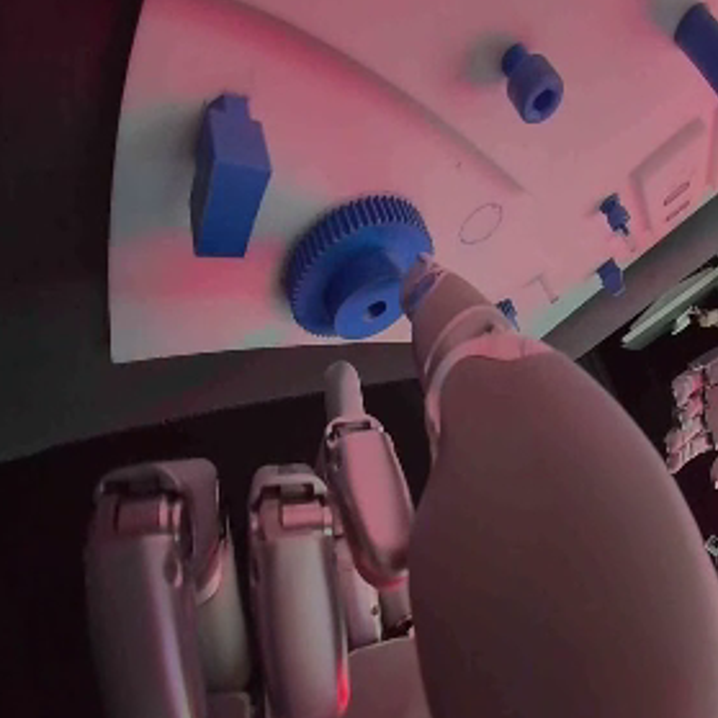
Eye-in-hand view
The surface at [636, 178] and the surface at [382, 240]: distance?
[a] 38.4 centimeters
[b] 58.2 centimeters
[c] 16.7 centimeters
[d] 25.4 centimeters
=> c
Estimate how far from the lens the surface at [595, 235] is.
[a] 20.9 centimeters
[b] 9.5 centimeters
=> a
the depth at the surface at [433, 222]?
[a] 14.7 centimeters
[b] 4.9 centimeters
[c] 8.5 centimeters
[d] 2.8 centimeters
=> a
If you stretched a string from the surface at [377, 322] straight to the surface at [626, 73], how long would it be?
[a] 12.6 centimeters
[b] 5.9 centimeters
=> a
Between the surface at [382, 240] and the surface at [636, 178], which is further from where the shot was taken?
[a] the surface at [382, 240]
[b] the surface at [636, 178]
=> b
What is the direct line distance between the surface at [595, 235] and the surface at [433, 222]?
[a] 4.9 centimeters
[b] 7.2 centimeters
[c] 15.2 centimeters
[d] 10.4 centimeters
=> c
